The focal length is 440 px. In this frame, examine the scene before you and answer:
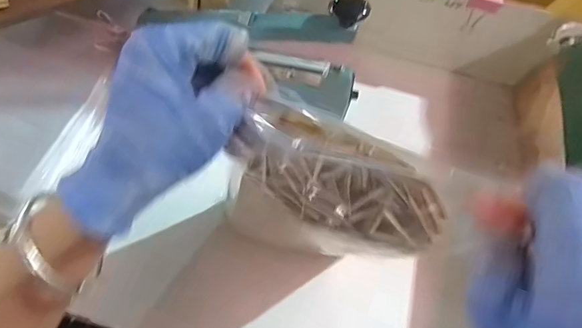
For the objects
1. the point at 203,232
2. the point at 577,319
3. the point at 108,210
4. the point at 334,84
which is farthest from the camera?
the point at 334,84

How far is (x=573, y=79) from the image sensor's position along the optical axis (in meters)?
0.572

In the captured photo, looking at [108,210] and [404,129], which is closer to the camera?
[108,210]

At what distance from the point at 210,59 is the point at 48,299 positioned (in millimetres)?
159

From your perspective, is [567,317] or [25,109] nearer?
[567,317]

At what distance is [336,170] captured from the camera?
300 millimetres

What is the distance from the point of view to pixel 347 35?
51.5 centimetres

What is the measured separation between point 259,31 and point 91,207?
36.2 cm

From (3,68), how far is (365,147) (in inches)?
19.42

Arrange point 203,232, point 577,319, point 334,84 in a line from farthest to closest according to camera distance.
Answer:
point 334,84 > point 203,232 > point 577,319

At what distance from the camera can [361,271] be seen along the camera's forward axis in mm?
503

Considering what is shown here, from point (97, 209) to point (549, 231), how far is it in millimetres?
191

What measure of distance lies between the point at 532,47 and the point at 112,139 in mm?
699

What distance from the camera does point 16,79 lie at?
1.751 feet

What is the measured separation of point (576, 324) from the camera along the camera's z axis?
171 mm

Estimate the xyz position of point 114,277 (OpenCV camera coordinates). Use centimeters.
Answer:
(-20.0, 12.6, 49.0)

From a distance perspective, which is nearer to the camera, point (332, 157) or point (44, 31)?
point (332, 157)

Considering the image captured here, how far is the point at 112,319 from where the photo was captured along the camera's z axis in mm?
473

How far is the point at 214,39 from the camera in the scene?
0.705ft

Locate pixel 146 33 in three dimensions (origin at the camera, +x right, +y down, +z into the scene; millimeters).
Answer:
(-72, -65, 205)

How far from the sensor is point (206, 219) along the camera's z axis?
0.524 meters

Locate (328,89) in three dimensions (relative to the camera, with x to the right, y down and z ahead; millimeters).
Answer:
(48, -100, 584)
